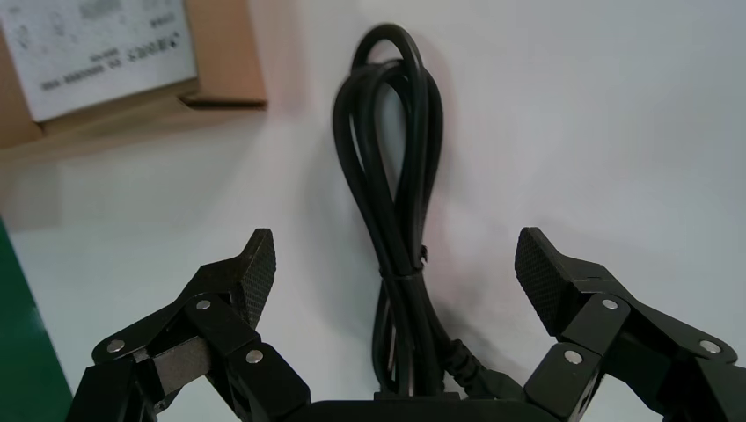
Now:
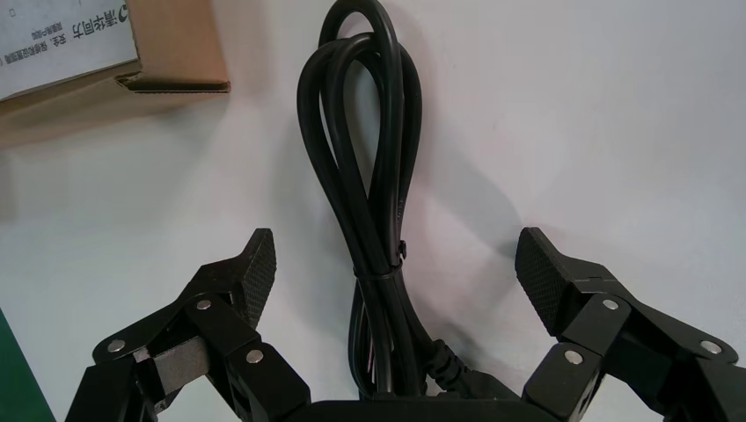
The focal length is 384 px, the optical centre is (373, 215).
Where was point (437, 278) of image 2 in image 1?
[455, 279]
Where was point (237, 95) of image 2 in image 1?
[274, 111]
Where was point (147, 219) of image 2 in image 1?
[185, 224]
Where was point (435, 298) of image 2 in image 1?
[453, 298]
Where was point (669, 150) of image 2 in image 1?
[668, 161]
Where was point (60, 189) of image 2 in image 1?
[105, 196]
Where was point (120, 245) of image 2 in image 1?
[157, 249]
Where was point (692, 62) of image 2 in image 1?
[686, 83]
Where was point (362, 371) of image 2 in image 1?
[384, 369]
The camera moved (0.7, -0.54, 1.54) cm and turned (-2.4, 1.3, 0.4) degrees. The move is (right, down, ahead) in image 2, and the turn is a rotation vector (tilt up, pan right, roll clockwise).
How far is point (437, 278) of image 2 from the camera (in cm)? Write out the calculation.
In image 1: (455, 279)
Lens distortion: small
With the camera's turn undone = (455, 279) rotated by (2.4, -1.3, -0.4) degrees = (446, 262)
Shift in y = 262 - 278 = -16 px
Pixels from centre = 262 - 215 = 47 px
Depth = (focal length * move down - pixels from centre * move ahead) / shift = (384 * (-0.54) - 47 * 1.54) / (-16) = (-207.36 - 72.38) / (-16) = -279.74 / (-16) = 17.5 cm
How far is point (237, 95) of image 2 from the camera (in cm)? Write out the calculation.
In image 1: (274, 111)
Lens distortion: small
With the camera's turn undone = (274, 111) rotated by (2.4, -1.3, -0.4) degrees = (263, 94)
Shift in x = 263 - 237 = 26 px
Pixels from centre = 263 - 373 = -110 px
Depth = (focal length * move right - pixels from centre * move ahead) / shift = (384 * 0.7 - (-110) * 1.54) / 26 = (268.8 - (-169.4)) / 26 = 438.2 / 26 = 16.9 cm
